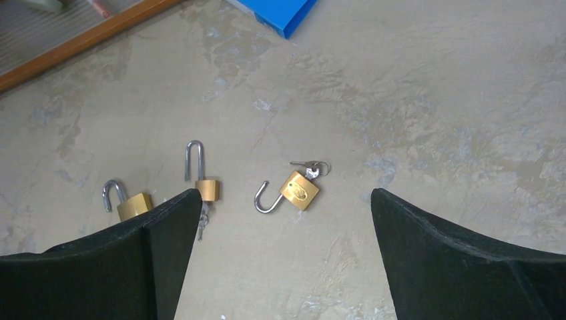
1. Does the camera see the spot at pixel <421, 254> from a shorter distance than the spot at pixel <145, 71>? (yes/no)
Yes.
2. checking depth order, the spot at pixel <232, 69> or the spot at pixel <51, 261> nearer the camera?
The spot at pixel <51, 261>.
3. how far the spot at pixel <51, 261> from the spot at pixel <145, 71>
43 centimetres.
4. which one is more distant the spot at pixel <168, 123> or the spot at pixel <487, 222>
The spot at pixel <168, 123>.
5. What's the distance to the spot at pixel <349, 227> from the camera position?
31 centimetres.
